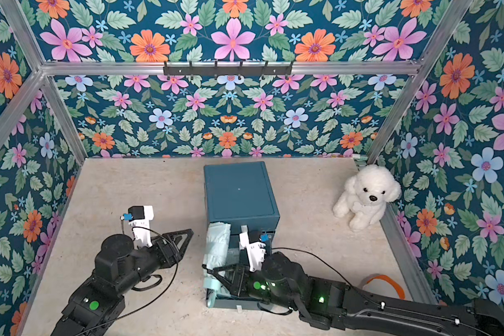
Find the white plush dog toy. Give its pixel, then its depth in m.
(367, 194), 0.906 m
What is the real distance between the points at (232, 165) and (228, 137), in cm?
31.5
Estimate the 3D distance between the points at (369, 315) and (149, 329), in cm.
57.2
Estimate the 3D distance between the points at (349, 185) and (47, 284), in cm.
98.1
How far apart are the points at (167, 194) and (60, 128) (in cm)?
46.2
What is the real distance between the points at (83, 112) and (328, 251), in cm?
97.5
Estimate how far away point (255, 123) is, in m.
1.141
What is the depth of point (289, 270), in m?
0.539
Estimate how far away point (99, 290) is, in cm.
56.4
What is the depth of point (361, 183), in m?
0.922
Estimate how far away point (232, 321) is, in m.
0.835
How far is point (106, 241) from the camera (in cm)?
54.3
